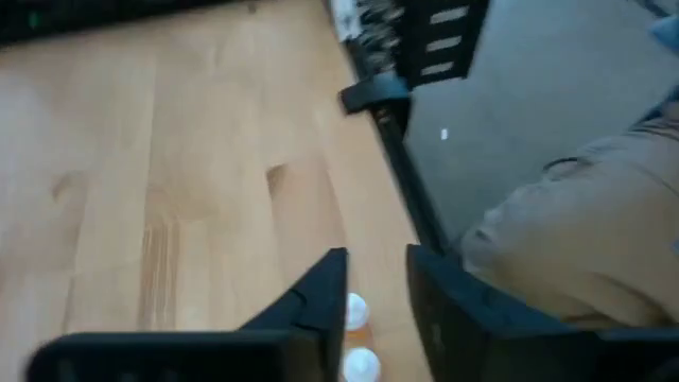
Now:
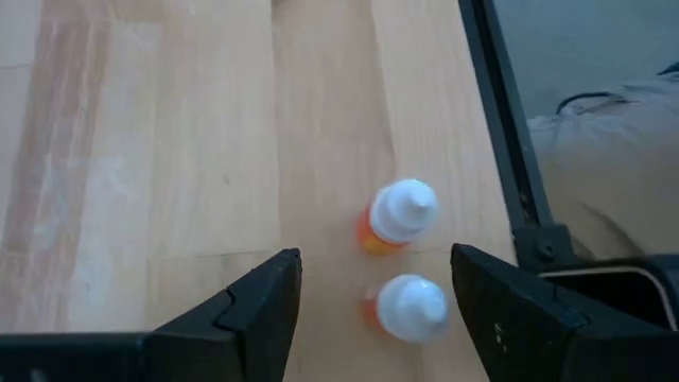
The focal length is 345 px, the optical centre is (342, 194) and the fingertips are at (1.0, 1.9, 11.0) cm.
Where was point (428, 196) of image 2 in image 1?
[360, 302]
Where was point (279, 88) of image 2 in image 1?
[279, 242]
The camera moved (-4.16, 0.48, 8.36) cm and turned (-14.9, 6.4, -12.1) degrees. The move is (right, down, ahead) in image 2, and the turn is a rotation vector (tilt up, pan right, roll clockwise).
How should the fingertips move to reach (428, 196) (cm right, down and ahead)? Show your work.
Match in image 1: (360, 302)
Lens distortion: small
With the camera's turn undone = (360, 302) rotated by (14.9, -6.4, 12.1) degrees = (309, 207)
Shift in x = 309 − 428 = -119 px
Pixels from centre = 309 − 342 = -33 px
Depth = (focal length × move right − pixels from centre × move ahead) ÷ shift = (345 × (-4.16) − (-33) × 8.36) ÷ (-119) = (-1435.2 − (-275.88)) ÷ (-119) = -1159.32 ÷ (-119) = 9.7 cm
Right of the camera = (x − centre x) × depth ÷ focal length = (428 − 342) × 9.7 ÷ 345 = 2.4 cm
Down from the camera = (y − centre y) × depth ÷ focal length = (196 − 194) × 9.7 ÷ 345 = 0.1 cm
Offset = (right, down, depth) − fingertips = (2.4, 0.1, 9.7) − (1.0, 1.9, 11.0) = (1.4, -1.8, -1.3) cm
Would closing now pinch that exact spot? no
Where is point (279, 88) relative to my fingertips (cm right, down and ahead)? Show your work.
Match in image 1: (279, 242)
Lens distortion: small
With the camera's turn undone = (279, 242) rotated by (14.9, -6.4, 12.1) degrees = (239, 133)
Shift in y = 133 − 88 = 45 px
Pixels from centre = 133 − 194 = -61 px
Depth = (focal length × move down − pixels from centre × move ahead) ÷ shift = (345 × 0.48 − (-61) × 8.36) ÷ 45 = (165.6 − (-509.96)) ÷ 45 = 675.56 ÷ 45 = 15.0 cm
Right of the camera = (x − centre x) × depth ÷ focal length = (279 − 342) × 15.0 ÷ 345 = -2.7 cm
Down from the camera = (y − centre y) × depth ÷ focal length = (88 − 194) × 15.0 ÷ 345 = -4.6 cm
Offset = (right, down, depth) − fingertips = (-2.7, -4.6, 15.0) − (1.0, 1.9, 11.0) = (-3.7, -6.5, 4.0) cm
Would closing now pinch that exact spot? no
